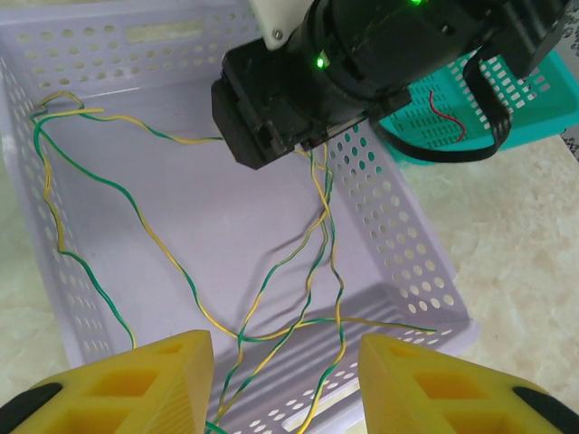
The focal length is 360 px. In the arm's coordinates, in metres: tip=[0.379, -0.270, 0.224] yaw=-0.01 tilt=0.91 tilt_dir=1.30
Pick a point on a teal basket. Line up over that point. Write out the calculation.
Teal basket: at (544, 101)
Spot straight below the gripper: (203, 365)
Offset right in the image ≈ 0.321 m
Offset up in the image ≈ 0.262 m
Image right, in the arm's axes = (cos(yaw), sin(yaw)) = (cos(-0.01), sin(-0.01)) = (1.000, -0.010)
Image up, in the arm's axes = (-sin(yaw), cos(yaw)) = (0.010, 1.000)
Move = offset right * image right + offset up * image up = 0.321 * (1.000, -0.010) + 0.262 * (0.010, 1.000) = (0.324, 0.259) m
Target = tip + move = (0.379, -0.270) + (0.324, 0.259) = (0.703, -0.011) m
Distance to move = sqrt(0.324^2 + 0.259^2) = 0.415 m
Lined up before the move (within 0.02 m)? 0.415 >= 0.02, so no
